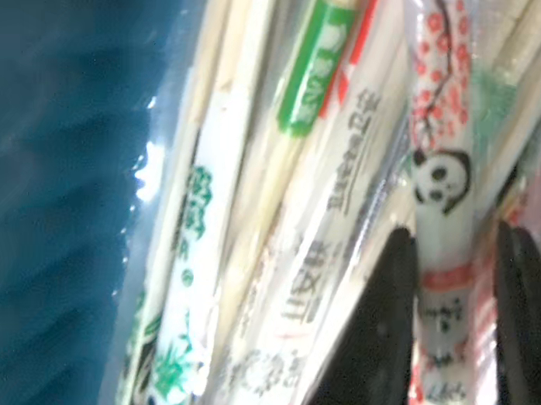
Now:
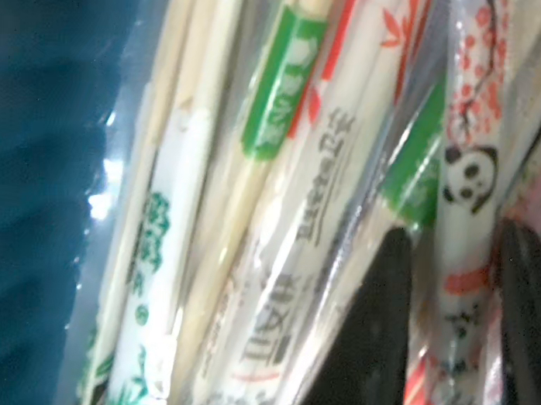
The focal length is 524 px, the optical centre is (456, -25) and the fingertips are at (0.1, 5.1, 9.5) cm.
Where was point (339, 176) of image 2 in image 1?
[367, 151]
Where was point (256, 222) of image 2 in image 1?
[290, 195]
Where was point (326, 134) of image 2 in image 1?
[355, 113]
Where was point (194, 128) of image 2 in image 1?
[234, 107]
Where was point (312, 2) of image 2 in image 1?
out of view
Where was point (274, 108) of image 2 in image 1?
[307, 89]
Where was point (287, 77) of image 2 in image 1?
[318, 61]
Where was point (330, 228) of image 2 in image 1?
[358, 200]
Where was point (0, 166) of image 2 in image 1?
[57, 142]
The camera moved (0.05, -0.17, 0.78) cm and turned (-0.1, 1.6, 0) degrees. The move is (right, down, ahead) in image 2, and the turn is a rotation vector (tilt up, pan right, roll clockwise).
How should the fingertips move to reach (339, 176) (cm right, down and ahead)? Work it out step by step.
In image 1: (367, 151)
Lens distortion: small
With the camera's turn undone = (367, 151) rotated by (0.1, -1.6, 0) degrees = (352, 151)
Disparity in y = 151 − 176 = -25 px
Pixels from centre = 151 − (-25) = 176 px
Depth = (focal length × move down − pixels from centre × move ahead) ÷ disparity = (524 × (-0.17) − 176 × 0.78) ÷ (-25) = (-89.08 − 137.28) ÷ (-25) = -226.36 ÷ (-25) = 9.1 cm
Right of the camera ≈ -2.0 cm
Down from the camera ≈ 3.2 cm
Offset = (right, down, depth) − fingertips = (-2.0, 3.2, 9.1) − (0.1, 5.1, 9.5) = (-2.1, -1.9, -0.4) cm
Is that point where the fingertips would close? no
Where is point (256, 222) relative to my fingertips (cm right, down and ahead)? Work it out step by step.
In image 1: (290, 195)
Lens distortion: small
With the camera's turn undone = (290, 195) rotated by (0.1, -1.6, 0) degrees = (274, 196)
Disparity in y = 196 − 222 = -26 px
Pixels from centre = 196 − (-25) = 221 px
Depth = (focal length × move down − pixels from centre × move ahead) ÷ disparity = (524 × (-0.17) − 221 × 0.78) ÷ (-26) = (-89.08 − 172.38) ÷ (-26) = -261.46 ÷ (-26) = 10.1 cm
Right of the camera ≈ -3.8 cm
Down from the camera ≈ 4.4 cm
Offset = (right, down, depth) − fingertips = (-3.8, 4.4, 10.1) − (0.1, 5.1, 9.5) = (-3.9, -0.7, 0.6) cm
Is that point where the fingertips would close? maybe
